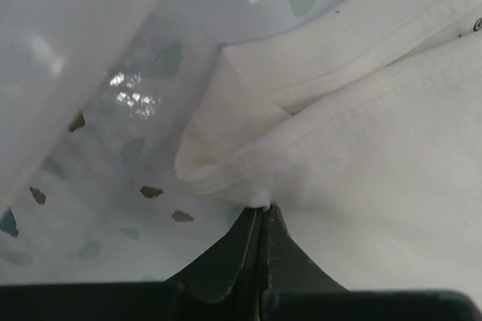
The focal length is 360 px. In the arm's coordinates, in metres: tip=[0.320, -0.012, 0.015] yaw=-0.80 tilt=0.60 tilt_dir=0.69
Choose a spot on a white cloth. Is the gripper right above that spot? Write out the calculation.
White cloth: pixel (418, 173)
Going straight down, the gripper lands at: (263, 209)
Offset right in the picture ≈ 0.066 m
Offset up in the picture ≈ 0.016 m
Picture right, in the arm's axes = (cos(yaw), sin(yaw)) = (cos(-0.80), sin(-0.80)) = (0.697, -0.717)
Picture up, in the arm's axes = (-sin(yaw), cos(yaw)) = (0.717, 0.697)
Move = offset right · picture right + offset up · picture up = 0.066 · (0.697, -0.717) + 0.016 · (0.717, 0.697) = (0.057, -0.036) m
Target = tip + move = (0.320, -0.012) + (0.057, -0.036) = (0.377, -0.048) m
Distance to move = √(0.057² + (-0.036)²) = 0.067 m
Lined up (within 0.02 m)? 0.067 ≥ 0.02, so no
